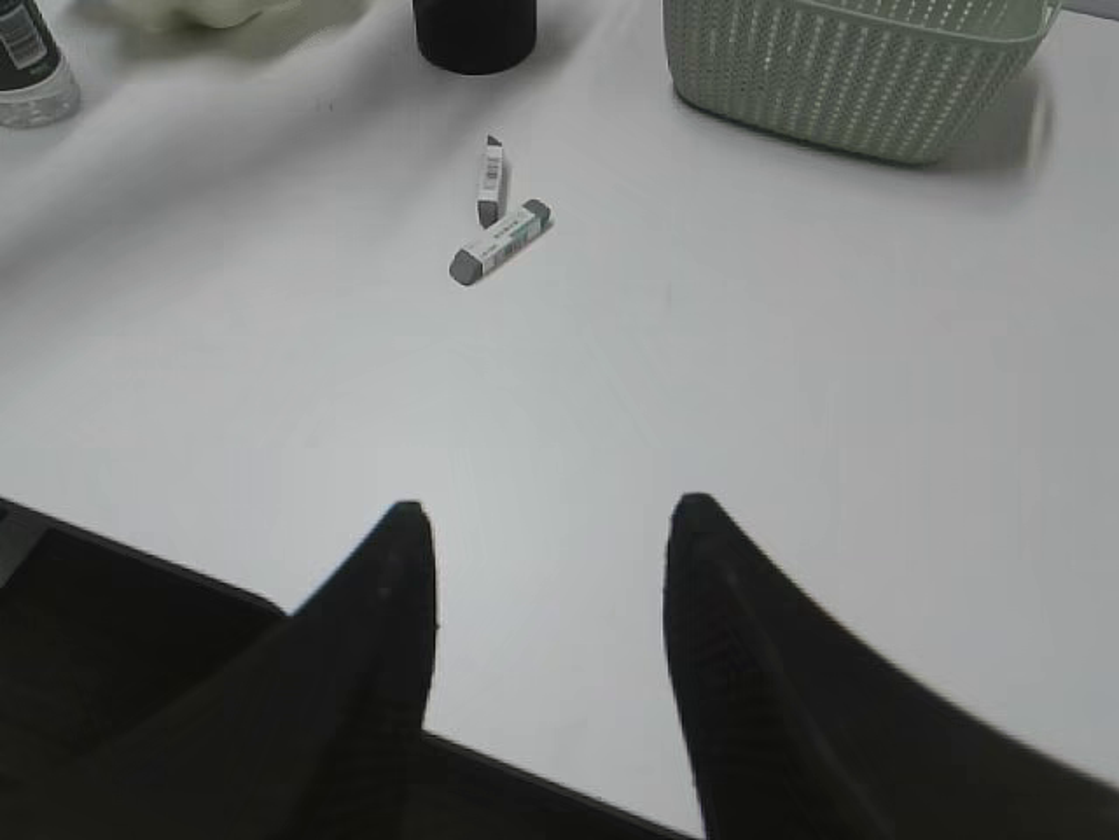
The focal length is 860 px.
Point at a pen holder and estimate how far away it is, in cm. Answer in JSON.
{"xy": [467, 35], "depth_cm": 51.8}
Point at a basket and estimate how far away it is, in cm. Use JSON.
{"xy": [887, 79], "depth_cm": 44.0}
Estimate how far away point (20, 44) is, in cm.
45.4
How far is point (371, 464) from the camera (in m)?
0.372
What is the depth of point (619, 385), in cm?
39.7
